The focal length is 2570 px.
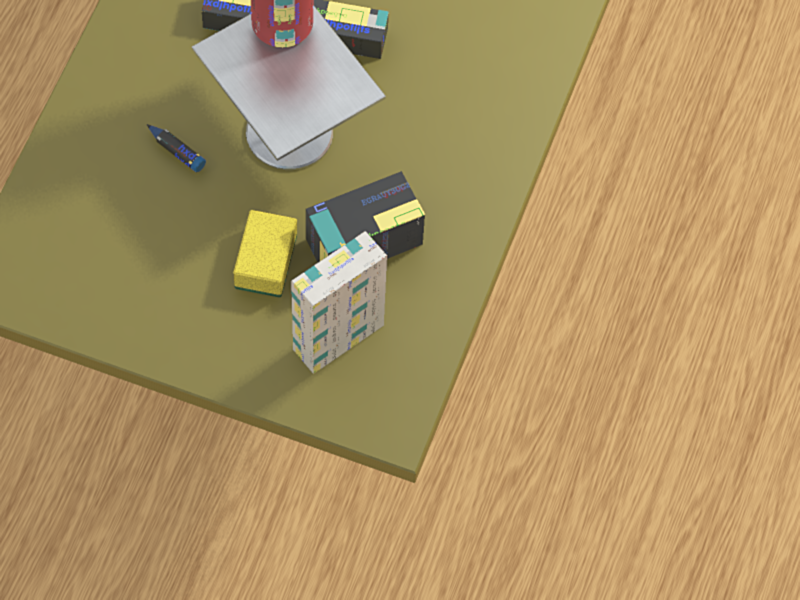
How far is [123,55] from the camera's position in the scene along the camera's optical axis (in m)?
3.09

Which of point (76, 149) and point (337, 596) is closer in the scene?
point (76, 149)

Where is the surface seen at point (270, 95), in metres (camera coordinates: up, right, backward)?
(0.231, -0.146, -2.906)

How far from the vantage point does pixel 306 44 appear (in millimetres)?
2938

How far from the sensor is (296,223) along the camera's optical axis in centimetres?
295.1

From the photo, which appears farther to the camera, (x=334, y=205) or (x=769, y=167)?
(x=769, y=167)

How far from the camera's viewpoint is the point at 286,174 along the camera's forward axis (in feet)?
9.91

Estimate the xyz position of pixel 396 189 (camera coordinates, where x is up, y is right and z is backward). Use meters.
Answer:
(0.126, -0.004, -2.930)

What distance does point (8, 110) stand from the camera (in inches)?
161.68

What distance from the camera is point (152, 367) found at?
2.90 m

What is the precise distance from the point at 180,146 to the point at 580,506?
3.546 ft

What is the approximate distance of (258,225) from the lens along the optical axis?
2942 mm

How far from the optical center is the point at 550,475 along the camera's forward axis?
3843mm

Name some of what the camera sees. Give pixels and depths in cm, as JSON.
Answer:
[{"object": "marker", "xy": [178, 148], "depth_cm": 301.1}, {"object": "box", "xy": [368, 213], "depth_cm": 291.4}]

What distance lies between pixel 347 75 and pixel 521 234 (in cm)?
114.6

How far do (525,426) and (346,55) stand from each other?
108.5 centimetres

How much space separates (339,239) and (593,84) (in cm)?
134.5

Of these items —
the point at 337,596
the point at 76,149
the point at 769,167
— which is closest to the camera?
the point at 76,149
